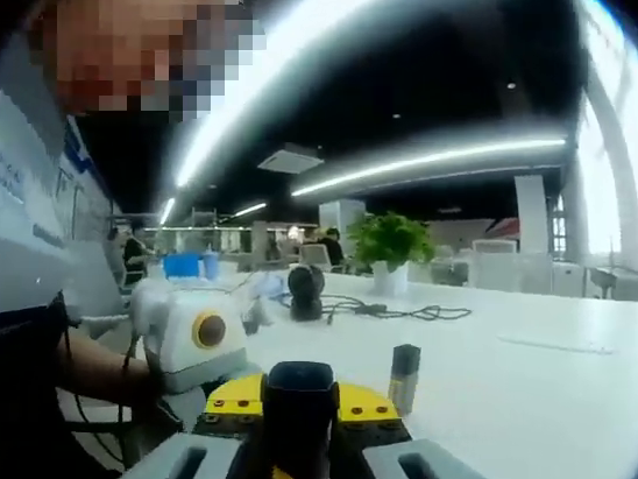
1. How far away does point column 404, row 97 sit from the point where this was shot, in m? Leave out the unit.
2.43
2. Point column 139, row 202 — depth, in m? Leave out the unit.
4.17
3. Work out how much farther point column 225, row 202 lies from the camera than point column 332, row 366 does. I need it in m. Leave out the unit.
5.16
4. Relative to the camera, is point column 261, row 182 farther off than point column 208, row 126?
Yep
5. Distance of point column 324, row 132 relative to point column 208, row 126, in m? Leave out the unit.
1.63
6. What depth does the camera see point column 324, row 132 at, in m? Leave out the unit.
3.37
